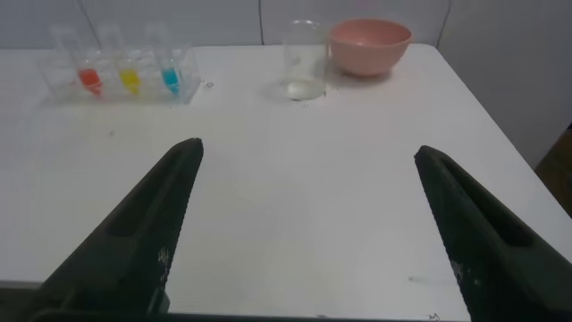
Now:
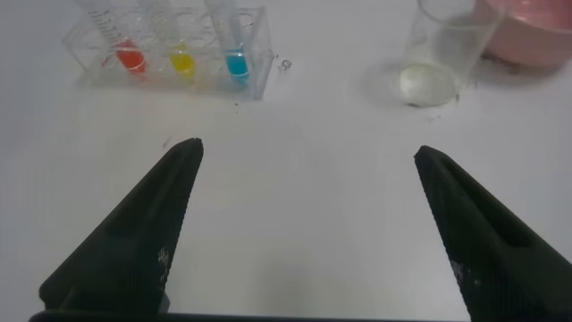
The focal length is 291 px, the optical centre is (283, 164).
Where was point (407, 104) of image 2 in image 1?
[292, 99]
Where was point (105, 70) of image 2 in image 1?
[66, 93]
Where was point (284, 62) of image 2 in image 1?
[208, 83]
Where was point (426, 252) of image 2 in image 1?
[297, 172]
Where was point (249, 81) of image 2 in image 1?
[180, 92]
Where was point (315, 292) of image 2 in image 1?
[216, 201]
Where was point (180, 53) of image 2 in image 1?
[129, 73]
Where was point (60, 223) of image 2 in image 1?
[12, 184]
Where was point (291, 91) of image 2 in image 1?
[212, 98]
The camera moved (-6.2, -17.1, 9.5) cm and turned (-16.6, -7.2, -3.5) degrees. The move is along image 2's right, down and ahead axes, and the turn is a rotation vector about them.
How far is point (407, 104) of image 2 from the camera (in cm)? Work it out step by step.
Match in image 1: (292, 99)
Lens distortion: small
Without the rotation = (292, 99) rotated by (16.6, 7.2, 3.5) degrees = (340, 2)
Shift in y = 2 − 104 = -102 px
Pixels from centre = 2 − 164 = -162 px
Depth = (focal length × move down − pixels from centre × move ahead) ÷ shift = (291 × (-17.1) − (-162) × 9.5) ÷ (-102) = (-4976.1 − (-1539)) ÷ (-102) = -3437.1 ÷ (-102) = 33.7 cm
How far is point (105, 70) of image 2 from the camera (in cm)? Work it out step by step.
Match in image 1: (66, 93)
Lens distortion: small
Without the rotation = (66, 93) rotated by (16.6, 7.2, 3.5) degrees = (103, -9)
Shift in y = -9 − 70 = -79 px
Pixels from centre = -9 − 164 = -173 px
Depth = (focal length × move down − pixels from centre × move ahead) ÷ shift = (291 × (-17.1) − (-173) × 9.5) ÷ (-79) = (-4976.1 − (-1643.5)) ÷ (-79) = -3332.6 ÷ (-79) = 42.2 cm
